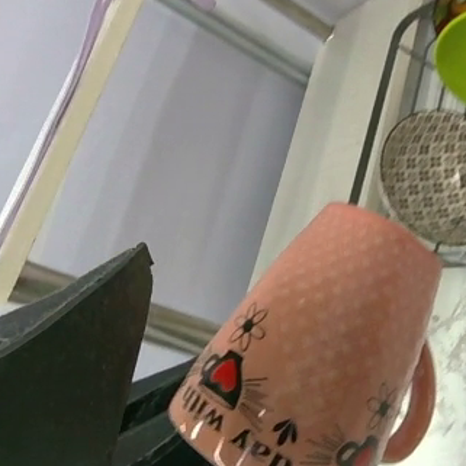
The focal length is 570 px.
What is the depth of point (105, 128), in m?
0.790
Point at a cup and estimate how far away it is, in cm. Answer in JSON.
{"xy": [321, 370], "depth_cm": 16.4}
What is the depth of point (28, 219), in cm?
39.2
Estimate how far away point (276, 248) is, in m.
0.679
